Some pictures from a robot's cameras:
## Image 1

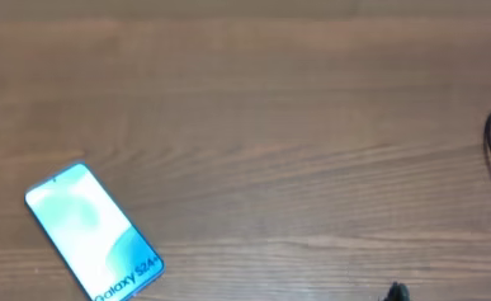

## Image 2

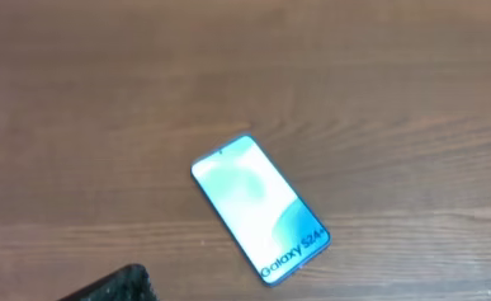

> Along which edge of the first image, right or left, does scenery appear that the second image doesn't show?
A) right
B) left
A)
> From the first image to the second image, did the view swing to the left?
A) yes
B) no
A)
